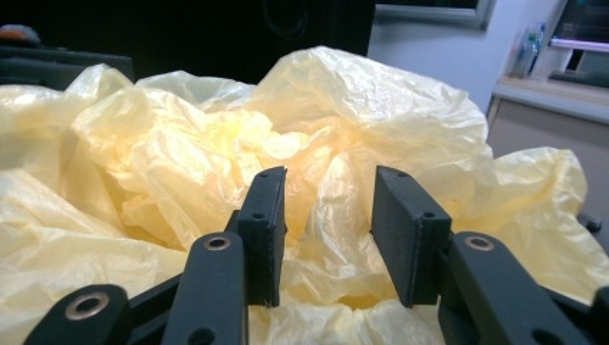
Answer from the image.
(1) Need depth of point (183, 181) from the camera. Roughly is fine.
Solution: 12 cm
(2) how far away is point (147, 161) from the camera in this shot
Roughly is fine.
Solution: 13 cm
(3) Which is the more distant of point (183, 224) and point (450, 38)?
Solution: point (450, 38)
